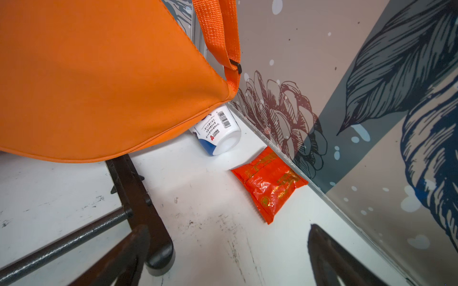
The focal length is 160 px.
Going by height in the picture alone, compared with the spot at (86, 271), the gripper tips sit higher.
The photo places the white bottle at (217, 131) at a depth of 236 millimetres.
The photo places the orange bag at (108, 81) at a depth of 128 millimetres.
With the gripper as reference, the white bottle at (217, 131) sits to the left.
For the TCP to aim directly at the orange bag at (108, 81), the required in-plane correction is 96 millimetres left and 70 millimetres up.
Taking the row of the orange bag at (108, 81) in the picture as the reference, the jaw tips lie below it.
